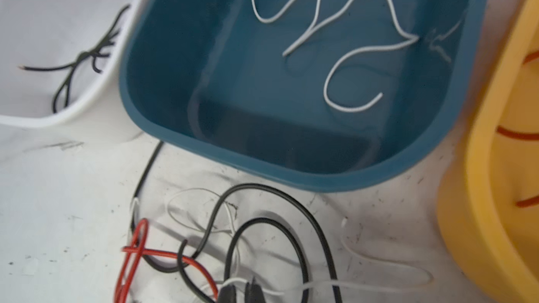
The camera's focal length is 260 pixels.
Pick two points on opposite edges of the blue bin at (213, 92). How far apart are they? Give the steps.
Real size: about 16.2 cm
Opposite edges: (121, 60), (473, 60)
Size in pixels = 473 - 121 = 352 px
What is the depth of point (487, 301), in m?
0.12
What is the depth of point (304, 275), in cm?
14.4
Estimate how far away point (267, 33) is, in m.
0.20
